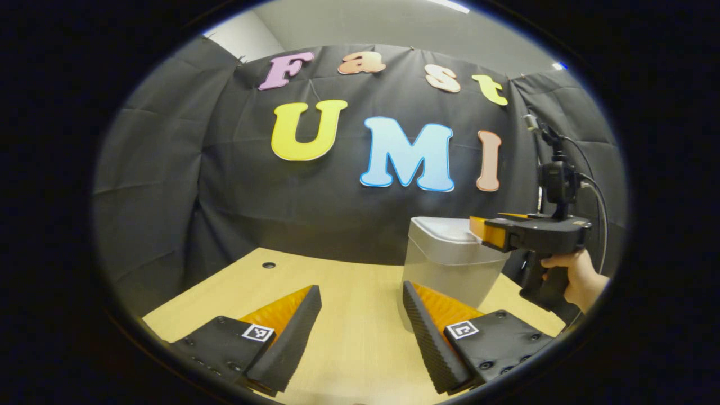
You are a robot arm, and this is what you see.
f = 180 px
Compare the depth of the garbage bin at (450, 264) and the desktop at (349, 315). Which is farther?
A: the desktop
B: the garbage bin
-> A
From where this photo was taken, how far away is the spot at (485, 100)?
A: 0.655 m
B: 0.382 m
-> A
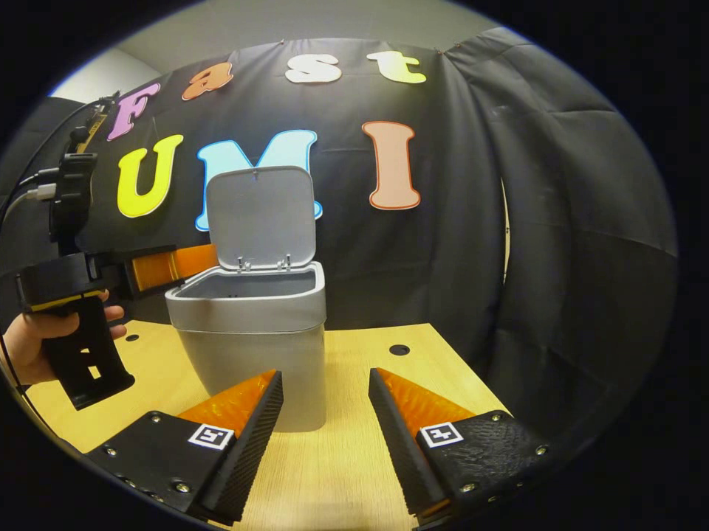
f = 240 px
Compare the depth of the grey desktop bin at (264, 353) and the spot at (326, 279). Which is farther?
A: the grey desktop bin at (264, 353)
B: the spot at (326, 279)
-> B
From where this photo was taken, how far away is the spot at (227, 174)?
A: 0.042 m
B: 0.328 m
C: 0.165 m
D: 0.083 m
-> B
